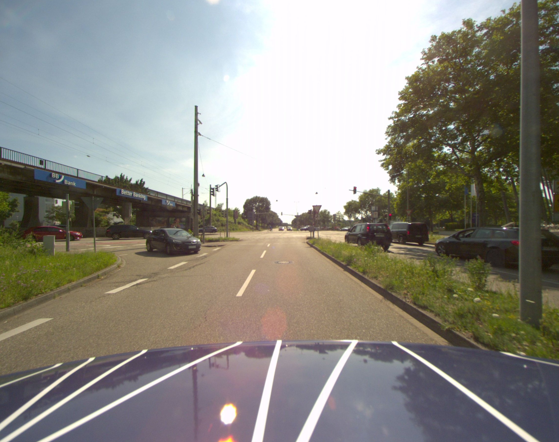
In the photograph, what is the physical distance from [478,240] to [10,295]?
46.7 ft

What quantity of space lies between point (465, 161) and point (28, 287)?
23625 mm

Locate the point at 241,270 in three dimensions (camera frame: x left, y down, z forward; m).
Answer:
(1.47, 1.89, 8.52)

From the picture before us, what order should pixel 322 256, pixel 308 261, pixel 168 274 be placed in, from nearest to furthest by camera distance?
pixel 168 274 → pixel 308 261 → pixel 322 256

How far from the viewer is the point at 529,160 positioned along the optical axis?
2.64 m

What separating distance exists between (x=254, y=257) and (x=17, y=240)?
1347 centimetres

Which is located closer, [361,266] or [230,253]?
[361,266]

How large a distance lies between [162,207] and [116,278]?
45.8m

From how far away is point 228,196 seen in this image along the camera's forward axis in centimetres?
2372

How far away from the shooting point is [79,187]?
23.5m

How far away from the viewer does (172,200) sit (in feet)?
144

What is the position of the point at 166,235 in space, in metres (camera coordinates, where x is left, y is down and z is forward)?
(6.52, 0.84, 12.84)

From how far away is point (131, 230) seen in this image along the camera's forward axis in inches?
969

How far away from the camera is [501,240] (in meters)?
8.10

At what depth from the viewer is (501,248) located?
7942 mm

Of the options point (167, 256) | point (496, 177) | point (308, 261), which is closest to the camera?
point (308, 261)

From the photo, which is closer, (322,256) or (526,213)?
(526,213)

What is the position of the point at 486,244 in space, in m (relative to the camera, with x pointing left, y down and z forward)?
(-7.97, 0.92, 8.64)

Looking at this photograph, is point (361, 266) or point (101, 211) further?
point (101, 211)

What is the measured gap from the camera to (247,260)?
35.0 ft

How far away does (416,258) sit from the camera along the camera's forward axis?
10.5 meters

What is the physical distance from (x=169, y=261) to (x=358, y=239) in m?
10.9

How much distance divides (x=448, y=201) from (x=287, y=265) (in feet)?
152
